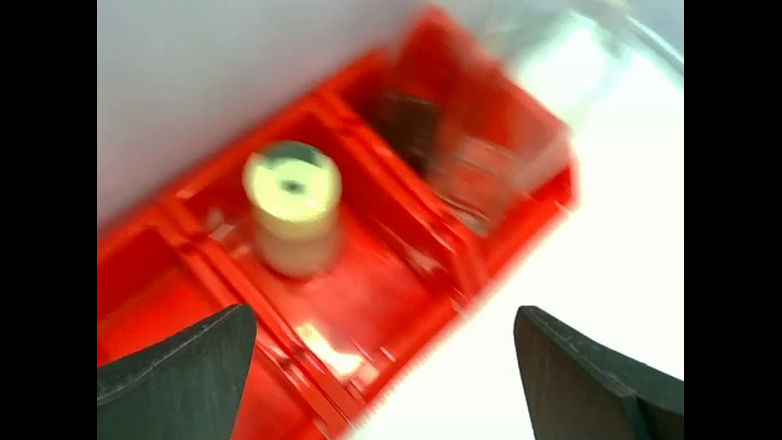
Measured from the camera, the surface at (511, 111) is 321 mm away.
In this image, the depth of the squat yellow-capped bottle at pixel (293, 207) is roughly 269 mm.
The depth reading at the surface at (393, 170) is 315 mm.
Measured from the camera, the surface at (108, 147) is 251 mm away.
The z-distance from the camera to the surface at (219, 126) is 298 mm.
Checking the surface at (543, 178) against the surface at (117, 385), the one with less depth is the surface at (117, 385).
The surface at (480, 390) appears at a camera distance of 352 mm.
